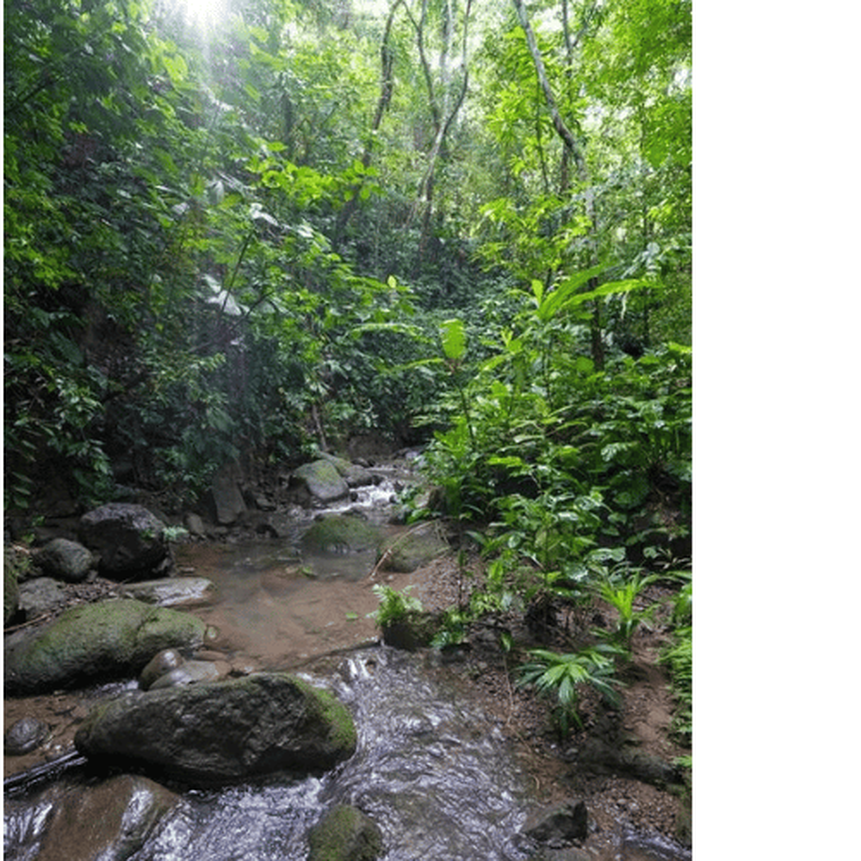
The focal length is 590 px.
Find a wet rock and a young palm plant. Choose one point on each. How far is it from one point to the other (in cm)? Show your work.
Wet rock: at (222, 729), depth ≈ 206.3 cm
Young palm plant: at (570, 681), depth ≈ 197.3 cm
Difference in the image plane ≈ 120.7 cm
Depth difference = 206.3 - 197.3 = 9.0 cm
Straight-line distance = √(difference in the image plane² + depth difference²) = √(120.7² + 9.0²) = 121.0 cm
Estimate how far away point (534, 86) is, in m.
2.494
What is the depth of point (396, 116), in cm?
295.2
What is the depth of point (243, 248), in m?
2.896
